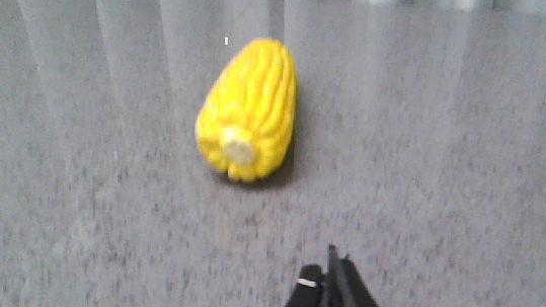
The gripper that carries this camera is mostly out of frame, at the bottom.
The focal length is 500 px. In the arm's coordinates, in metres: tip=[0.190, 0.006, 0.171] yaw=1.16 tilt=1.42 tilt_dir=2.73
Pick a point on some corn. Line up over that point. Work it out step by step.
Corn: at (246, 118)
Spot straight below the gripper: below the picture
Gap right in the picture ≈ -0.042 m
Gap up in the picture ≈ 0.146 m
Picture right, in the arm's axes = (cos(yaw), sin(yaw)) = (cos(1.16), sin(1.16)) = (0.399, 0.917)
Picture up, in the arm's axes = (-sin(yaw), cos(yaw)) = (-0.917, 0.399)
Move = gap right × picture right + gap up × picture up = -0.042 × (0.399, 0.917) + 0.146 × (-0.917, 0.399) = (-0.151, 0.020) m
Target = tip + move = (0.190, 0.006) + (-0.151, 0.020) = (0.039, 0.026) m
Distance to move = √((-0.151)² + 0.020²) = 0.152 m
Lined up before the move (within 0.02 m)? 0.152 ≥ 0.02, so no
